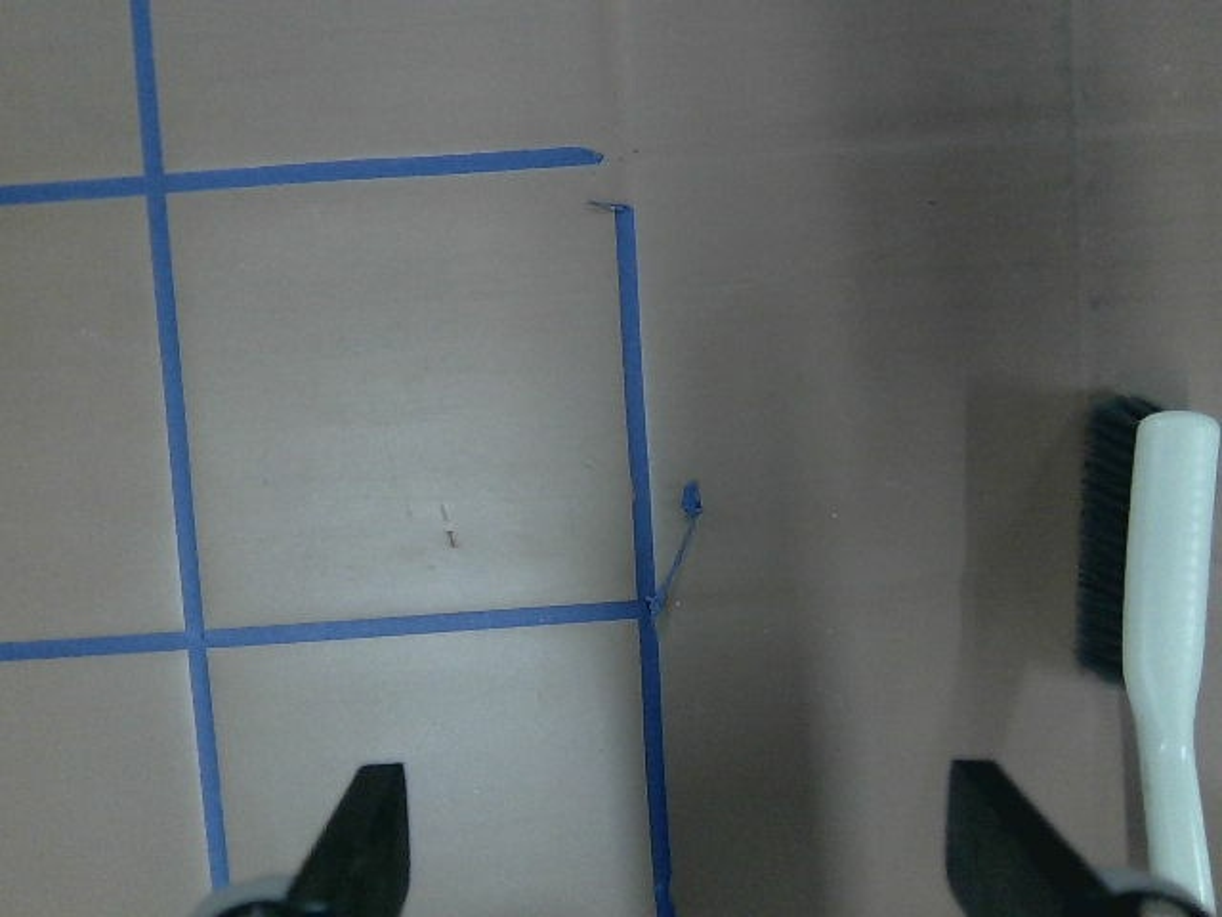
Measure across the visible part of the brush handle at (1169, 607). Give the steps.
Physical size: about 22.2 cm
Edges: (1167, 877), (1171, 411)
Apparent size = sqrt((1171 - 1167)^2 + (877 - 411)^2) = 466 px
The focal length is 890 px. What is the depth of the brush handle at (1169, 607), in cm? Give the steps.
Distance from the camera = focal length * physical size / apparent size = 890 * 22.2 / 466 = 42.4 cm
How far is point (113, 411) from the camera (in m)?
0.46
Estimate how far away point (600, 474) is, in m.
0.47
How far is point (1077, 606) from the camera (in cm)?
47.9
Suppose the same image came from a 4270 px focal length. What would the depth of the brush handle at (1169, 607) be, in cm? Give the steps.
Distance from the camera = focal length * physical size / apparent size = 4270 * 22.2 / 466 = 203.4 cm
